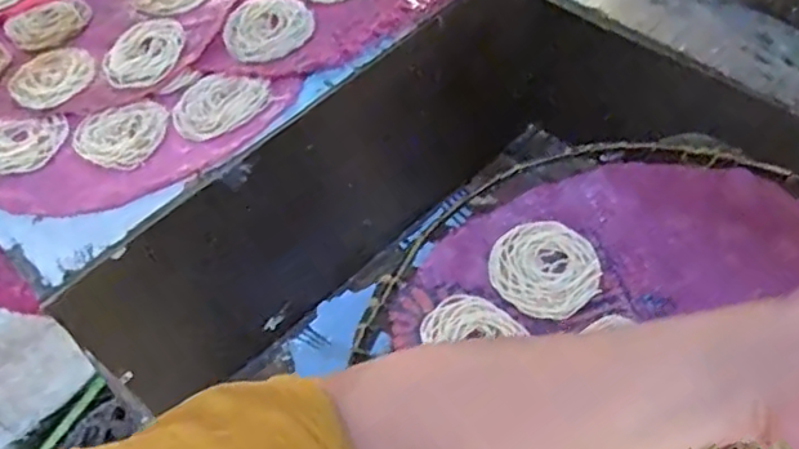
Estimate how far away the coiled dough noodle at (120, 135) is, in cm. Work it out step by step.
Opposite edges: (72, 147), (168, 121)
Real span ≈ 7.9 cm
Apparent span = √((168 - 72)² + (147 - 121)²) = 99 px
Focal length ≈ 720 px
Depth = focal length · real span / apparent span = 720 · 7.9 / 99 = 57.5 cm
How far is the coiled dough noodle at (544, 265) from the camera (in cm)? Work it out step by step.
Opposite edges: (487, 271), (602, 271)
Real span ≈ 7.9 cm
Apparent span = 602 - 487 = 115 px
Depth = focal length · real span / apparent span = 720 · 7.9 / 115 = 49.5 cm
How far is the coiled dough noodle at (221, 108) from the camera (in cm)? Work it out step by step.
Opposite edges: (172, 123), (269, 83)
Real span ≈ 8.4 cm
Apparent span = √((269 - 172)² + (123 - 83)²) = 105 px
Depth = focal length · real span / apparent span = 720 · 8.4 / 105 = 57.6 cm
